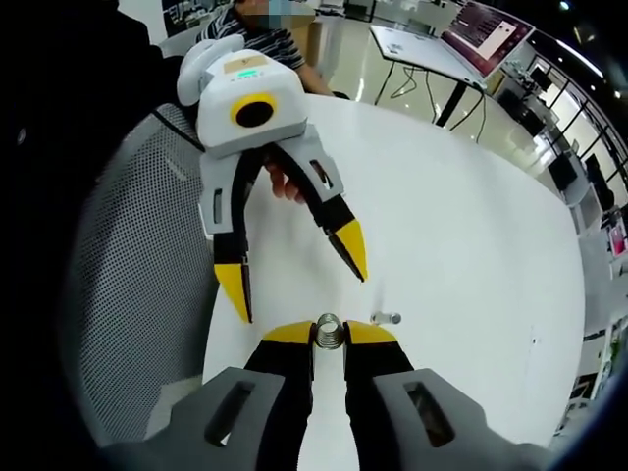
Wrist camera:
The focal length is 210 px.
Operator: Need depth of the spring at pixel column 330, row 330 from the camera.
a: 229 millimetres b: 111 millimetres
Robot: b
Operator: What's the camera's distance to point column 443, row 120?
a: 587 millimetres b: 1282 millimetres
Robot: a
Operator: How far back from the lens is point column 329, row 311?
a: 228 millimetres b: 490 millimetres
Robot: a
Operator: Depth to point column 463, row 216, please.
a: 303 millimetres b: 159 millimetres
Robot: a
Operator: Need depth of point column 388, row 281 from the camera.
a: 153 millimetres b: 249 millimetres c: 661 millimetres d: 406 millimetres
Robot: b
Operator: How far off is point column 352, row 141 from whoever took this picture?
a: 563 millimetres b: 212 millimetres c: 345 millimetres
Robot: c
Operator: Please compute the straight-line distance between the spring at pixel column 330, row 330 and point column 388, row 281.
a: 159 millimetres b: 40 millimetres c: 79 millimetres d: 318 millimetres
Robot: a
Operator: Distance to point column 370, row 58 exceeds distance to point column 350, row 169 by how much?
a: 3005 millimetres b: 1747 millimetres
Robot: b
